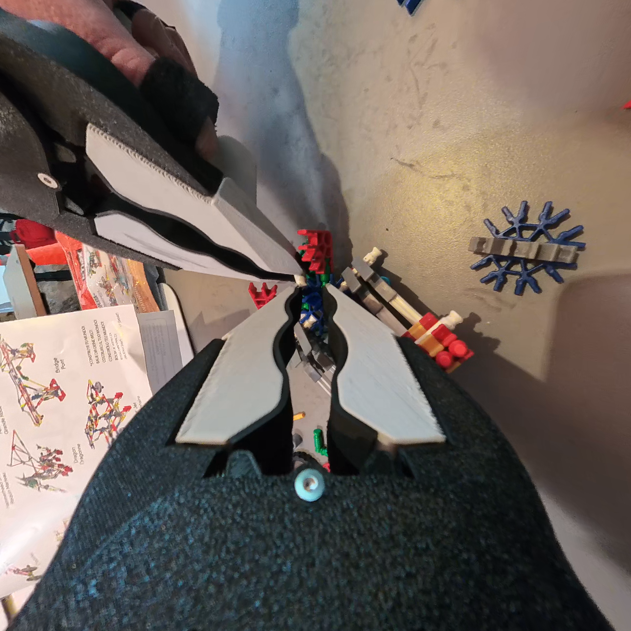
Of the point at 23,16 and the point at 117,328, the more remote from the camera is the point at 117,328.
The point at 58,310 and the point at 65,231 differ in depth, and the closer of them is the point at 65,231.
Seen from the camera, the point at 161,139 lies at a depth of 3.4 inches.
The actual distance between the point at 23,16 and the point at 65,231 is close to 3.0 inches.
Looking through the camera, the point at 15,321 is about 6.4 inches away.
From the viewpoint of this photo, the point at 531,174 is 4.3 inches away.
